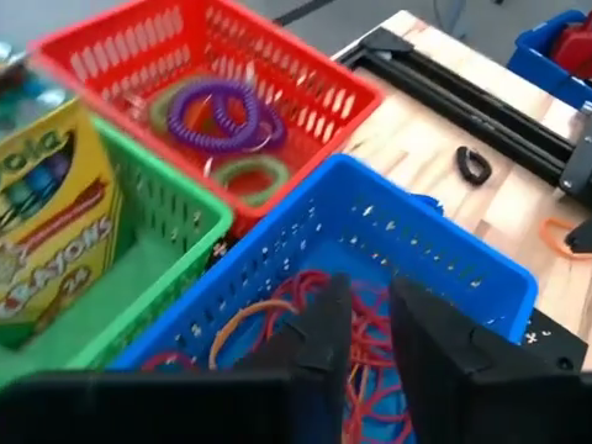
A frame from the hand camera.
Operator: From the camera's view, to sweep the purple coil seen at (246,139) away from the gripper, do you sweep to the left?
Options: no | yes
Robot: yes
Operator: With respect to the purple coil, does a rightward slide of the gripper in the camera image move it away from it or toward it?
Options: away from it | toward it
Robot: away from it
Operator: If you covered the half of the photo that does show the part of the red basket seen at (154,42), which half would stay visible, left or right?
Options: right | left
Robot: right
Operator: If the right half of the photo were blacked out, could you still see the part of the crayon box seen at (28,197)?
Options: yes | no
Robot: yes
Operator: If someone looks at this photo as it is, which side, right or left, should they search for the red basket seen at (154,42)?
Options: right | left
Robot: left
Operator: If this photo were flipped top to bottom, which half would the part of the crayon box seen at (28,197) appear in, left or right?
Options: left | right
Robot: left
